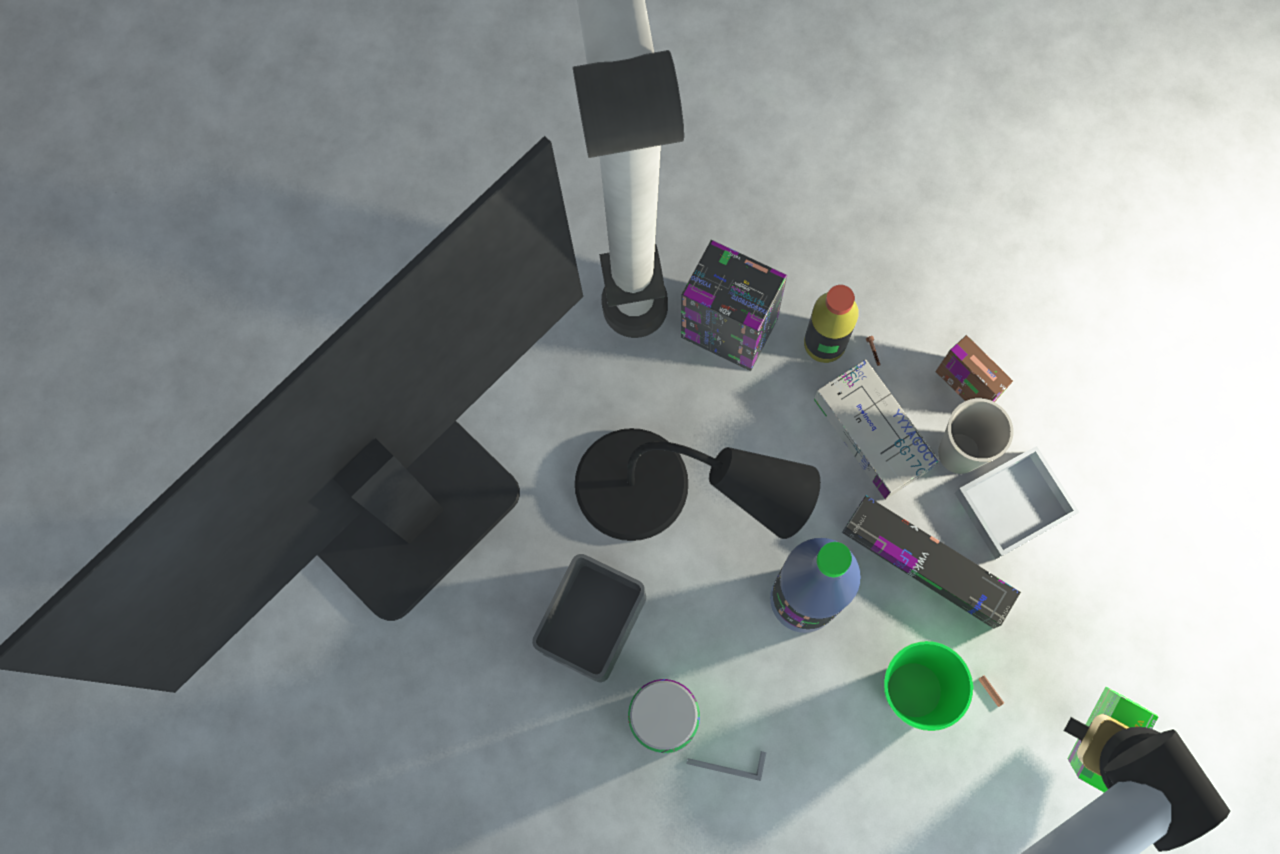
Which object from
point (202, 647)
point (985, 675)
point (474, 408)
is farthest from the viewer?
point (474, 408)

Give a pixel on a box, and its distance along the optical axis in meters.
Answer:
(731, 304), 1.383 meters

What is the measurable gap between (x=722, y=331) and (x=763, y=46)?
0.424 meters

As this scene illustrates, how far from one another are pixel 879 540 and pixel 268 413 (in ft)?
2.325

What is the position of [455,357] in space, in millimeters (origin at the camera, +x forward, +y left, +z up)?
(1235, 177, 67)

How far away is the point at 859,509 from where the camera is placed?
143.7 cm

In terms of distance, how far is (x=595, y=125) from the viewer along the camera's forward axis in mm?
830

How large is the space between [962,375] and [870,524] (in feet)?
0.653

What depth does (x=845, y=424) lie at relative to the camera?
145.6 centimetres

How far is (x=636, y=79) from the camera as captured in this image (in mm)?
826

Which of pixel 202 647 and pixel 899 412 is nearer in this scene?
pixel 202 647

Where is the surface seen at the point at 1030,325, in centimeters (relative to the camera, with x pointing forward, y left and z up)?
(152.3, -46.1, 12.0)

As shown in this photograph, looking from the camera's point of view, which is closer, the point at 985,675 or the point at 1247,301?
the point at 985,675

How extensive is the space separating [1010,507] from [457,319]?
0.684 meters

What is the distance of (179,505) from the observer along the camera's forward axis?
1.005m

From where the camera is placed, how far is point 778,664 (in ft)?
4.702

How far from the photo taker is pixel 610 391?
151.8 centimetres

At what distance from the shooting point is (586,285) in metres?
1.552
